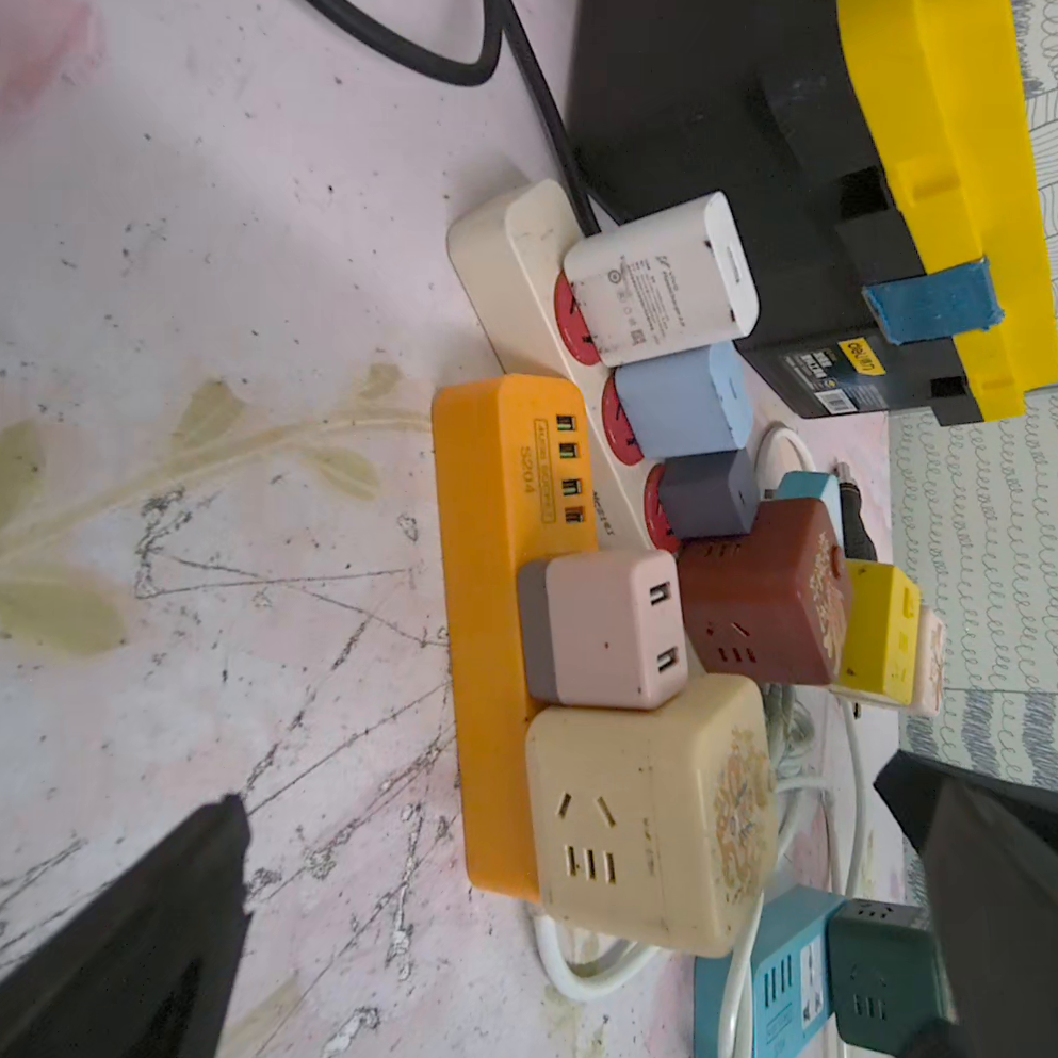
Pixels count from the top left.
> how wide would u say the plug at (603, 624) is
5 centimetres
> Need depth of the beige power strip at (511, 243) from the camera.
25 centimetres
